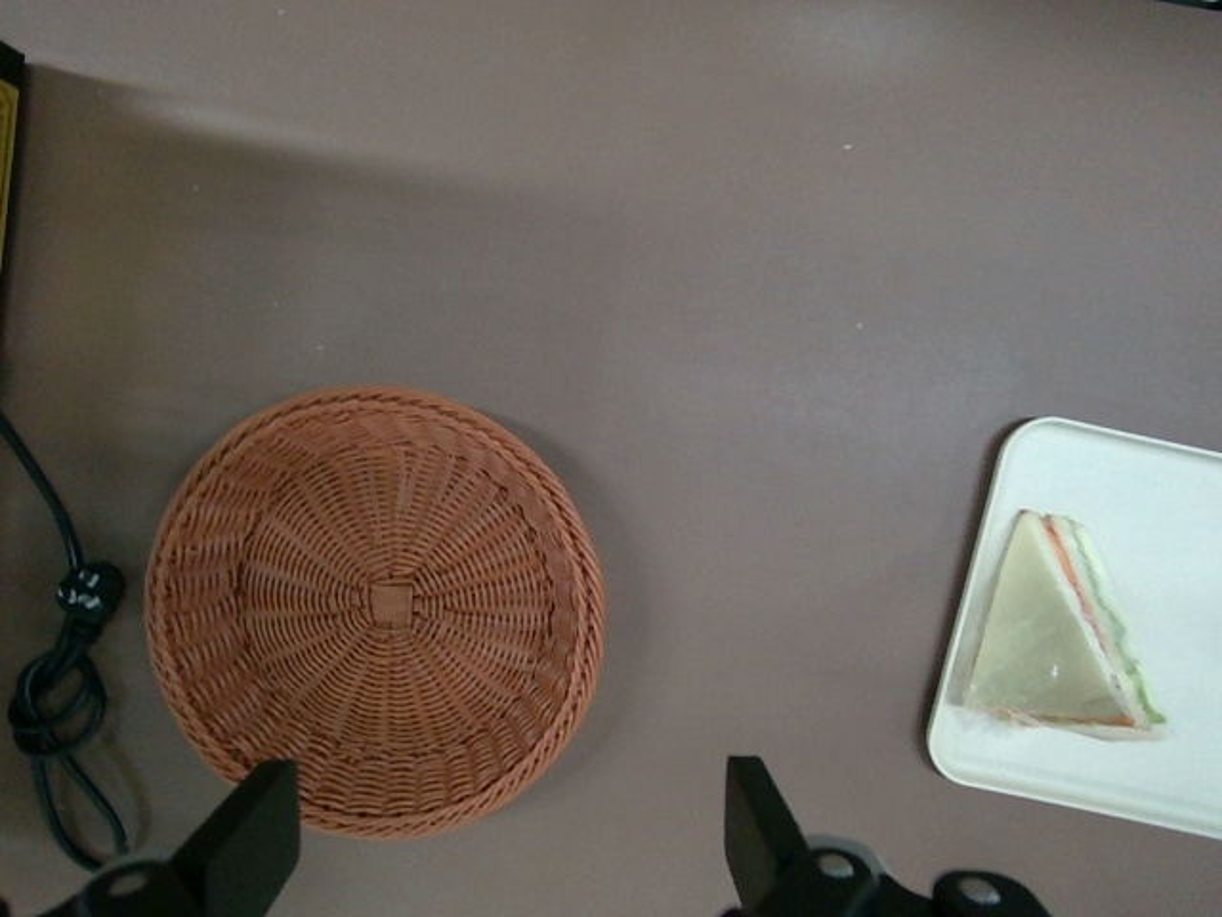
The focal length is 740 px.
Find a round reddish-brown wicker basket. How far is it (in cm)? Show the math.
Pixel: (373, 602)
Edge pixels: (178, 495), (577, 724)
Apparent span = sqrt((577 - 178)^2 + (724 - 495)^2) = 460 px
True span: about 29.3 cm
Distance = focal length * true span / apparent span = 740 * 29.3 / 460 = 47.1 cm
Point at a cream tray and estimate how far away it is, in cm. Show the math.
Pixel: (1169, 503)
Edge pixels: (1069, 804), (1147, 438)
Apparent span = sqrt((1147 - 1069)^2 + (804 - 438)^2) = 374 px
True span: about 26.4 cm
Distance = focal length * true span / apparent span = 740 * 26.4 / 374 = 52.2 cm
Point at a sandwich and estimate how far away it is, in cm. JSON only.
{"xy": [1062, 631], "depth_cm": 51.2}
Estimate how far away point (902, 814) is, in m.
0.529
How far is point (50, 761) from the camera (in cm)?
53.1
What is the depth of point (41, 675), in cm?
51.3
